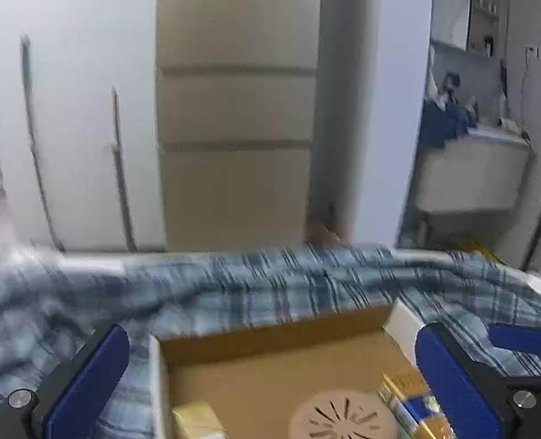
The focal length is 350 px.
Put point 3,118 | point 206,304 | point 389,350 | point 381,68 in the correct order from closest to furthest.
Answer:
point 389,350 → point 206,304 → point 381,68 → point 3,118

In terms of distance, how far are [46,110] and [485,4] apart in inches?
96.96

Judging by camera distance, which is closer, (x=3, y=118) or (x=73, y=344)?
(x=73, y=344)

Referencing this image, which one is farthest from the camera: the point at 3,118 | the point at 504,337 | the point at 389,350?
the point at 3,118

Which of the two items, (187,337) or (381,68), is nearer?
(187,337)

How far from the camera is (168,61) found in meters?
0.949

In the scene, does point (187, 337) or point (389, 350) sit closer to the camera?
point (187, 337)

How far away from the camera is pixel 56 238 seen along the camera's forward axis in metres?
1.592

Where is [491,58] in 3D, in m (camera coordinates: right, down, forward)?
(1.349, -0.996, 1.635)

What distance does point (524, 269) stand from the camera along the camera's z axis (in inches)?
67.78

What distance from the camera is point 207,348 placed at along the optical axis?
280 mm

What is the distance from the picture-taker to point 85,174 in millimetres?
1496

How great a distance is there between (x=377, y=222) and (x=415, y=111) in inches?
20.04

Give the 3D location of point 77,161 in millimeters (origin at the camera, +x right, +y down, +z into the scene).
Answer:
(-925, -282, 1458)

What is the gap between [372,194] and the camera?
1.392m

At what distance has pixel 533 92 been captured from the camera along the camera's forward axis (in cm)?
150.3

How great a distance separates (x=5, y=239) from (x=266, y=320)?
2.243 meters

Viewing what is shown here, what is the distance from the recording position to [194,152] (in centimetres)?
109.3

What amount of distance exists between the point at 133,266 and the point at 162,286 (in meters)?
0.071

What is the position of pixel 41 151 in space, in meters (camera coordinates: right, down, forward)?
(-1.110, -0.335, 1.387)

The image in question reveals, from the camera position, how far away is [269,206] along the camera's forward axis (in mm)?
1235

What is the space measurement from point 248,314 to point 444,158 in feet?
4.332

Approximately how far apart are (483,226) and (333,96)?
1421 mm
